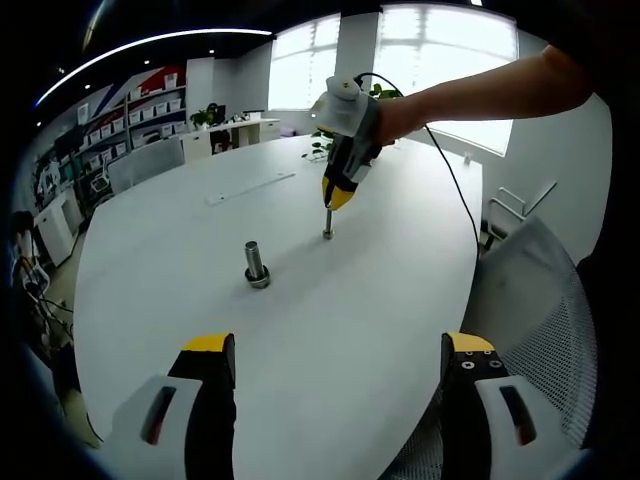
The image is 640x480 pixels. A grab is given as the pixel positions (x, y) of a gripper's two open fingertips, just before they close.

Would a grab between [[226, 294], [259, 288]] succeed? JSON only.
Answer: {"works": false, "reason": "misses"}

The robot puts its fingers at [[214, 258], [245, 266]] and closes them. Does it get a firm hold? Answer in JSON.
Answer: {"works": false, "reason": "finger_hits_object"}

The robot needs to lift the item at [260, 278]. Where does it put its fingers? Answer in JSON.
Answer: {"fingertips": [[240, 266], [269, 260]]}

